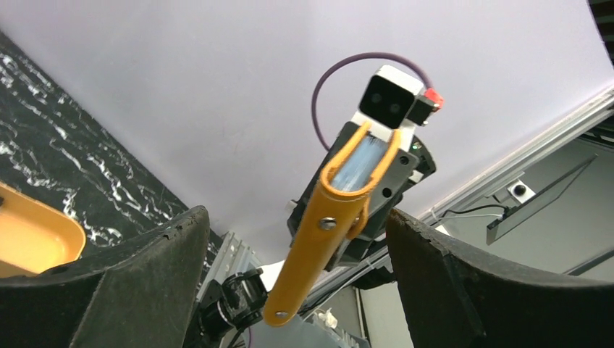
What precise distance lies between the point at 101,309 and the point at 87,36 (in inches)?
32.21

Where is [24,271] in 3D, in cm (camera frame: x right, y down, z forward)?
(-33.5, 11.4, 37.3)

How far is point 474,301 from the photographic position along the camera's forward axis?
0.07 meters

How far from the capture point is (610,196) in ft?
8.80

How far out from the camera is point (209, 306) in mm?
573

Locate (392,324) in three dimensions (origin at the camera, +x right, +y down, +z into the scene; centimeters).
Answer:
(85.6, 138.1, 291.4)

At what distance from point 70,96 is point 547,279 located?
868mm

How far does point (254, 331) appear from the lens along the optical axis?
26.77 inches

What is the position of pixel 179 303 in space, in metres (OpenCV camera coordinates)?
(-0.045, 0.046, 0.114)

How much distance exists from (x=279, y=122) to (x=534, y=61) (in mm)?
565

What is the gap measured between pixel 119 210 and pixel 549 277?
67.0cm

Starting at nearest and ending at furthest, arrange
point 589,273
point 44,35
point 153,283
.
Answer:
point 153,283 < point 44,35 < point 589,273

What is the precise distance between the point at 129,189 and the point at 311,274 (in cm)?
63.0

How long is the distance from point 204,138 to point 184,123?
0.06 metres

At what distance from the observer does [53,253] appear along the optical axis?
444 millimetres

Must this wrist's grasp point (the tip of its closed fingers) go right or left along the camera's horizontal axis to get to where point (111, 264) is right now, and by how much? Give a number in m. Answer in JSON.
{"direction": "left", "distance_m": 0.047}

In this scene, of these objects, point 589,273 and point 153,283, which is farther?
point 589,273

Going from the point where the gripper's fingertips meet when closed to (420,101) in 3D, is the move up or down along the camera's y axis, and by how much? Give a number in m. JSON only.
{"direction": "up", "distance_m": 0.081}

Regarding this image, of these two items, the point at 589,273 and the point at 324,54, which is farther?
the point at 589,273

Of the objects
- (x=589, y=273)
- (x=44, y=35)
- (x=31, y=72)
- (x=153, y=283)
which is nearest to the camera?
(x=153, y=283)

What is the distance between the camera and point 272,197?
80.5 cm

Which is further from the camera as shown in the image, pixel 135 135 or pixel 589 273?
pixel 589 273

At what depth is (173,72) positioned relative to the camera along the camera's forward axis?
2.293 feet

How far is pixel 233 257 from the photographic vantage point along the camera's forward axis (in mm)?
790

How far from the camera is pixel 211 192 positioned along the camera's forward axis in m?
0.80

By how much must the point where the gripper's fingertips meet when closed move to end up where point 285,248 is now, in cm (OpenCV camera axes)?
(-4.1, 17.9, 71.5)

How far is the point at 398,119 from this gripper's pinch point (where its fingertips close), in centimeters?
16.7
